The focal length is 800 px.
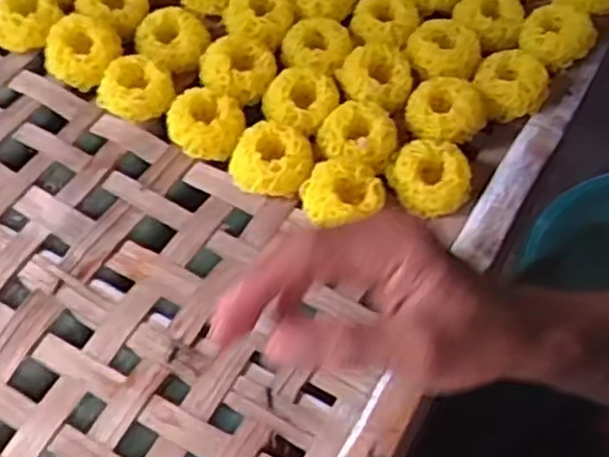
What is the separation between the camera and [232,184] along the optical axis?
519 millimetres

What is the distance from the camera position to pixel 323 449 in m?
0.45

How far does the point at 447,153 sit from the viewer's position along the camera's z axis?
513mm

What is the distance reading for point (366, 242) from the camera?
332 mm

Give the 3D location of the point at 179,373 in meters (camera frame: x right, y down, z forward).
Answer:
(-0.073, 0.085, 0.462)

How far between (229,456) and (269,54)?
27.2 centimetres

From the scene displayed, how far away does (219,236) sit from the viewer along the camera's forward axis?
1.655 ft

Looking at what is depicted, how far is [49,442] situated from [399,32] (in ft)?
1.17

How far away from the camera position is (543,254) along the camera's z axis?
115.5cm

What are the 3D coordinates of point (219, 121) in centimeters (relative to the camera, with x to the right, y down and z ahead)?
(-5.6, -7.0, 51.7)

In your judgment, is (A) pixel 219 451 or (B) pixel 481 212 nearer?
(A) pixel 219 451

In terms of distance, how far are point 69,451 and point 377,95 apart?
29.7cm

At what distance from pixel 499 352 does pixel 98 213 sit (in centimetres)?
27.9

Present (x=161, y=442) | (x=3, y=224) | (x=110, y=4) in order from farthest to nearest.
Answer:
(x=110, y=4), (x=3, y=224), (x=161, y=442)

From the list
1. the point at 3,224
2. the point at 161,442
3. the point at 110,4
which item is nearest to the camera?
the point at 161,442

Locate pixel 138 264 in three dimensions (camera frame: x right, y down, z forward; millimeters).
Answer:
(-103, 23, 491)

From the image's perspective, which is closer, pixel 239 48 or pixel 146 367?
pixel 146 367

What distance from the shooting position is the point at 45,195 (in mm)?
511

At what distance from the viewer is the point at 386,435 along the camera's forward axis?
0.45 meters

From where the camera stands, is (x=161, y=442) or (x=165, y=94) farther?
(x=165, y=94)

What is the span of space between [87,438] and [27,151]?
0.20 meters

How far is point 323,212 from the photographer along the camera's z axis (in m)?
0.49

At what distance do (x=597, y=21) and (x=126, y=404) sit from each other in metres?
0.42
